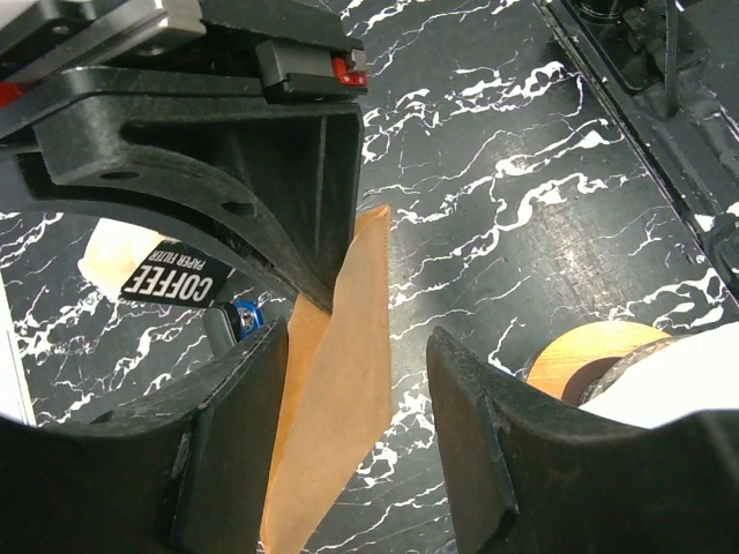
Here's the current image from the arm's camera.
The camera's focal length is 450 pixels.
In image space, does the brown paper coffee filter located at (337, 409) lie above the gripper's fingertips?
No.
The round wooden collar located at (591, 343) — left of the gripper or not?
no
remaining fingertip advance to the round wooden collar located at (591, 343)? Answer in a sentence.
The round wooden collar located at (591, 343) lies ahead of the gripper tips, along the gripper axis, by 5.4 centimetres.
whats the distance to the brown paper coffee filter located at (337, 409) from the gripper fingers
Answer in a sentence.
The gap from the gripper tips to the brown paper coffee filter located at (337, 409) is around 3.7 centimetres.
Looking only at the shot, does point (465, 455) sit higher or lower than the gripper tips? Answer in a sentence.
In the shot, point (465, 455) appears lower than the gripper tips.
